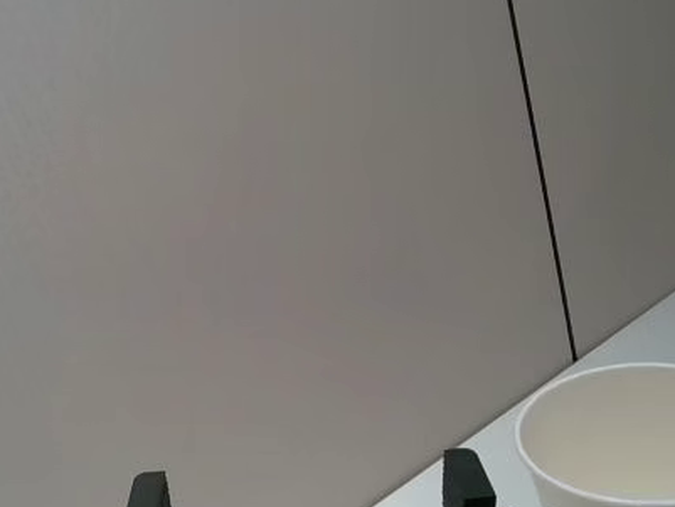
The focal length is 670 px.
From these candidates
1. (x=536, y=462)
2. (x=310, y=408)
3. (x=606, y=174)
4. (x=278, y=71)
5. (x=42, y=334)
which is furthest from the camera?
(x=606, y=174)

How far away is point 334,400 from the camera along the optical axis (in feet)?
1.317

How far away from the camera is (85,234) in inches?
11.95

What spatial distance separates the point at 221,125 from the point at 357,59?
0.309 feet

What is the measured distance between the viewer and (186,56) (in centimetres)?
32.2

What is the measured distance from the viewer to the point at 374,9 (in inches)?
15.10

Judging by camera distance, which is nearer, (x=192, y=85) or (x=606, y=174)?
(x=192, y=85)

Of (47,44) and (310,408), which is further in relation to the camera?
(310,408)

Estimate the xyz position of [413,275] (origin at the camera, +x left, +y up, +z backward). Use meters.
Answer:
(-0.047, -0.014, -0.425)

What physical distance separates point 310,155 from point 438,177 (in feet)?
0.317

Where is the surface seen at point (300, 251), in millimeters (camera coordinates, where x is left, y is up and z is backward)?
(21, 1, -374)

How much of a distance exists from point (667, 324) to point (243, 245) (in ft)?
1.168

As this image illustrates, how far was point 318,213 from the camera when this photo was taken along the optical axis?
0.378 metres

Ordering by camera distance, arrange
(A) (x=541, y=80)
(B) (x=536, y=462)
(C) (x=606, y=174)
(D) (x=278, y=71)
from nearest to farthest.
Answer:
(B) (x=536, y=462) < (D) (x=278, y=71) < (A) (x=541, y=80) < (C) (x=606, y=174)

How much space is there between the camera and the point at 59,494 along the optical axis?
311mm

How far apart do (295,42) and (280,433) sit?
0.219m

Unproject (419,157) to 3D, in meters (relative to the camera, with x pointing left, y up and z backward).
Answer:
(-0.050, 0.059, -0.416)

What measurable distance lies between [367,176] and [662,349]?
10.53 inches

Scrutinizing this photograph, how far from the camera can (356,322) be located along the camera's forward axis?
40.4 centimetres

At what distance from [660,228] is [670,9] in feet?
0.571

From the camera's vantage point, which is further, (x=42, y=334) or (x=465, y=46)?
(x=465, y=46)

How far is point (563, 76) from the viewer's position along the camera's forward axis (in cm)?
48.2

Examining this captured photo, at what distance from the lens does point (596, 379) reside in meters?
0.286
